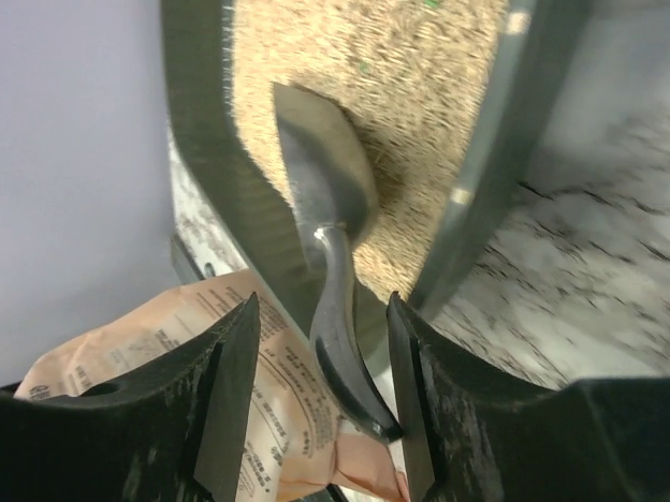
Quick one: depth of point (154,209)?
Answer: ~0.762 m
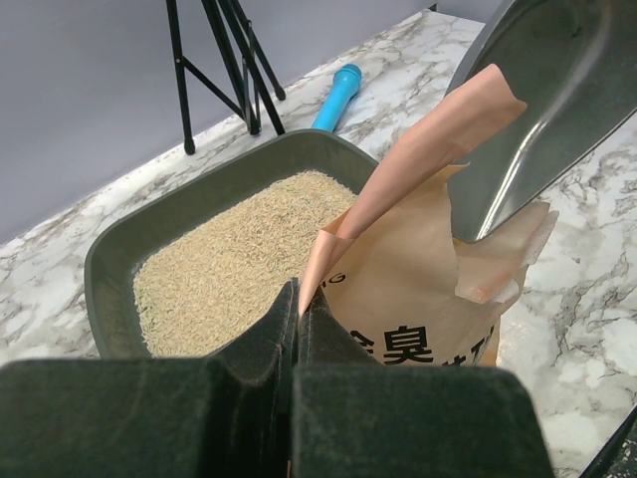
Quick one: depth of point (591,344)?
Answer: ~0.349 m
